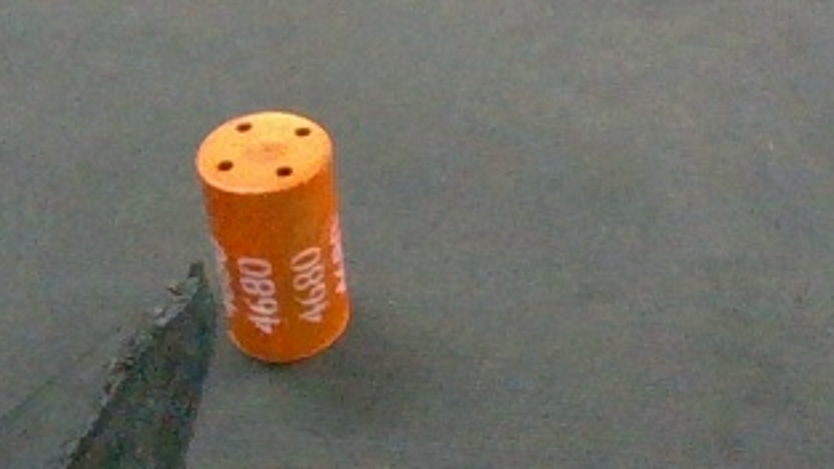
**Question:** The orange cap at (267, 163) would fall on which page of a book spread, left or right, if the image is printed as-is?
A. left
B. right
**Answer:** A

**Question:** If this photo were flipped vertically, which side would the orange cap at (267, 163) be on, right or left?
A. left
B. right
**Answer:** A

